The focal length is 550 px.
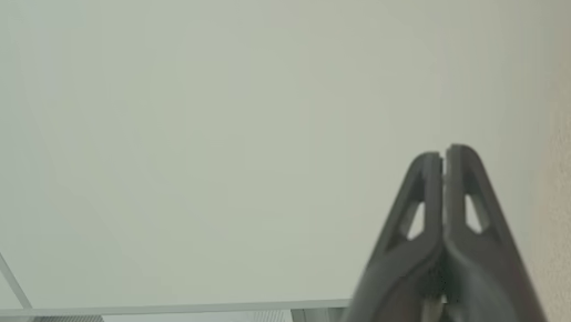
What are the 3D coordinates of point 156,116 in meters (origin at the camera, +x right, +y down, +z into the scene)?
(-0.182, -0.069, 0.875)

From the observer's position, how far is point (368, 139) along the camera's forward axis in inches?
33.47

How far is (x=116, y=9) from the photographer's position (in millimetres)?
778

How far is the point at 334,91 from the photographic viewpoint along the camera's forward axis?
31.79 inches

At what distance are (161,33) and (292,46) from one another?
0.567ft

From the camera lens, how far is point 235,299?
1.101 meters

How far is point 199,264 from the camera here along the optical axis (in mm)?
1057

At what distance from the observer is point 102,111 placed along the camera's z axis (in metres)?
0.884

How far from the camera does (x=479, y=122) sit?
804 millimetres

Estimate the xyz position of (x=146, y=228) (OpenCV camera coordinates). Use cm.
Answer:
(-21.8, 10.4, 102.1)

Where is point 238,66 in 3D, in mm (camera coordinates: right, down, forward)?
(-65, -134, 803)

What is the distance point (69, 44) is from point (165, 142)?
18.9 cm

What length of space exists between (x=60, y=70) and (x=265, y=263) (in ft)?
1.480

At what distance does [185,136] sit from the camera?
0.891 m

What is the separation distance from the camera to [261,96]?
0.829 m

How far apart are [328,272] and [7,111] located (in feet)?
1.824

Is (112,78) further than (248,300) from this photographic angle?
No

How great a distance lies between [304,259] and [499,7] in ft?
1.829

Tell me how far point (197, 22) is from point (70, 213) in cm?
42.3
